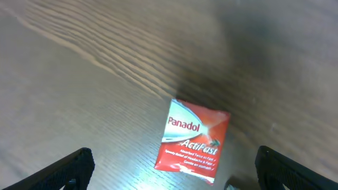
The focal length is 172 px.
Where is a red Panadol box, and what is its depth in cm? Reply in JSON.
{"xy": [192, 142], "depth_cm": 19.1}
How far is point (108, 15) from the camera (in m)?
0.273
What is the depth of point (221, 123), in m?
0.194
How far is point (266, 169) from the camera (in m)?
0.085
